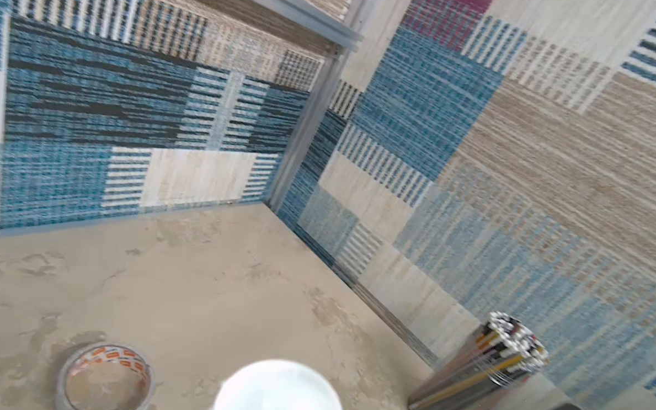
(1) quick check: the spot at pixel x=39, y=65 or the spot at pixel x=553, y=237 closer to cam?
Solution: The spot at pixel x=39, y=65.
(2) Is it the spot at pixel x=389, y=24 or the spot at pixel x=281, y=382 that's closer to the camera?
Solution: The spot at pixel x=281, y=382.
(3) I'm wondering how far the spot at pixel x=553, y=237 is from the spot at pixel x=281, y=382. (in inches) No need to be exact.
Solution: 26 in.
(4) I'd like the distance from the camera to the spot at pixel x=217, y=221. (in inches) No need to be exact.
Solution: 28 in.
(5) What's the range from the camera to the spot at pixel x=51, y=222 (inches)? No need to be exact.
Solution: 20 in.
